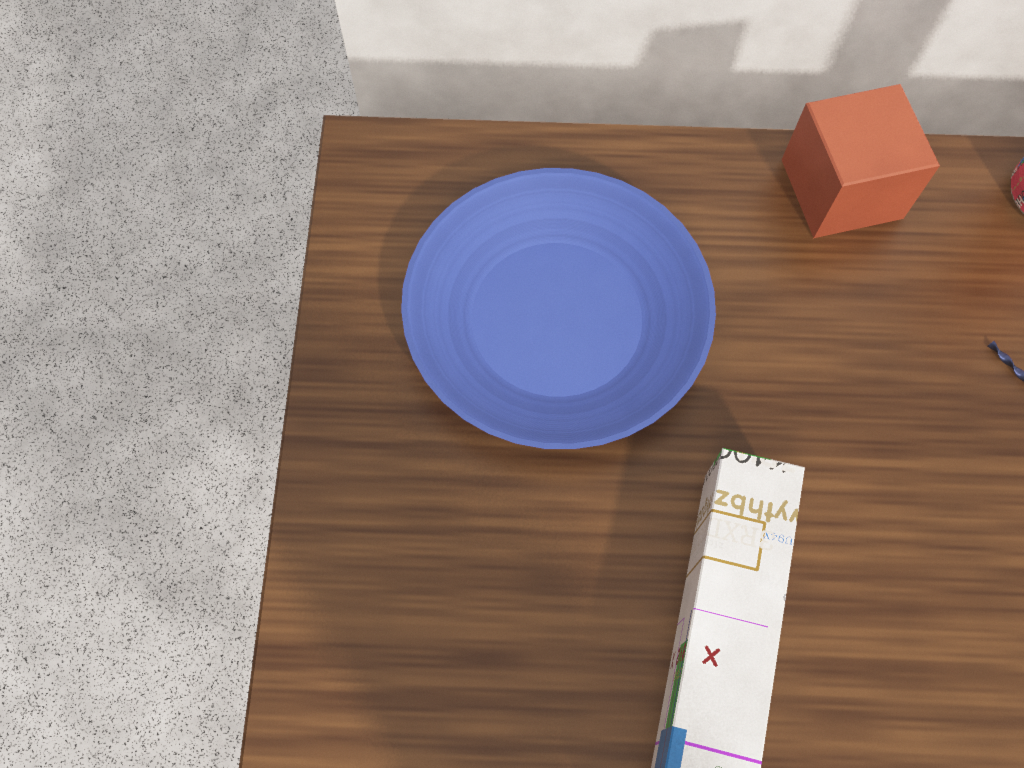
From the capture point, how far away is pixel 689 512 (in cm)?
49.9

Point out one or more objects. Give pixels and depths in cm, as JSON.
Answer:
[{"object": "plate", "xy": [558, 308], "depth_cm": 53.7}]

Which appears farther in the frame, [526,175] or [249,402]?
[249,402]

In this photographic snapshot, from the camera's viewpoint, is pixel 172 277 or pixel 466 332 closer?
pixel 466 332

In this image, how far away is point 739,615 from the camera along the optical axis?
0.433 m

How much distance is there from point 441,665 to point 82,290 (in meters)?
1.151

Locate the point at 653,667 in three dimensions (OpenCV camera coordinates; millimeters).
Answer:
(67, 134, 470)

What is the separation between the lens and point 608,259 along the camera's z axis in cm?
54.8

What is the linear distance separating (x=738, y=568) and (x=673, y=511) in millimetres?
63

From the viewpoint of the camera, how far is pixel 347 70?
5.170 feet

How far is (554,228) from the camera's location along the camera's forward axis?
0.552 meters

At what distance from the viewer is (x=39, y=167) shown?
1506 mm

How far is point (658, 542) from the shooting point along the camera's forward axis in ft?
1.617

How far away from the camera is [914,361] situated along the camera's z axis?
530 millimetres

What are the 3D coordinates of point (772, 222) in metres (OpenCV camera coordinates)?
(0.147, -0.091, 0.562)

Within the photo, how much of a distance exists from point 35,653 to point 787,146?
1109mm

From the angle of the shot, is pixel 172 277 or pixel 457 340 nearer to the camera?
pixel 457 340

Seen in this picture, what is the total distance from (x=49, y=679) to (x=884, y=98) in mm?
1156
